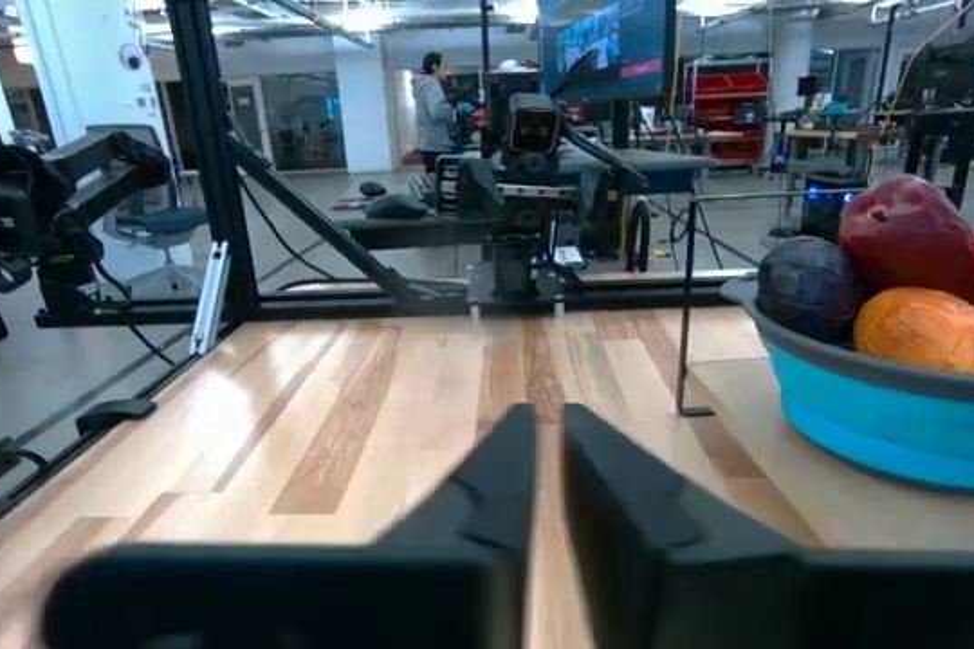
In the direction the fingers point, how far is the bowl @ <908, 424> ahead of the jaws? Something like 0.158 m.
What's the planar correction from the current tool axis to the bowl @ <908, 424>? It's 0.195 m right and 0.091 m down in the gripper's frame.
